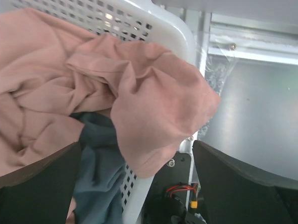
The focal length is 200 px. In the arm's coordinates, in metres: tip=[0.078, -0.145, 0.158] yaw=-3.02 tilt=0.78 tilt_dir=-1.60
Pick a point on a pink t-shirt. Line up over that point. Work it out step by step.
Pink t-shirt: pixel (77, 85)
Going straight down, the gripper lands at: (133, 139)
Error right in the picture: about -0.053 m
Error up in the picture: about 0.049 m
Picture right, in the arm's axes = (cos(yaw), sin(yaw)) = (cos(-3.02), sin(-3.02)) = (-0.993, -0.121)
Picture up, in the arm's axes = (-sin(yaw), cos(yaw)) = (0.121, -0.993)
Move = error right * picture right + error up * picture up = -0.053 * (-0.993, -0.121) + 0.049 * (0.121, -0.993) = (0.059, -0.042) m
New position = tip + move = (0.078, -0.145) + (0.059, -0.042) = (0.137, -0.187) m
Length of the move = sqrt(0.059^2 + (-0.042)^2) = 0.072 m
Lined up already (within 0.02 m)? 0.072 >= 0.02, so no
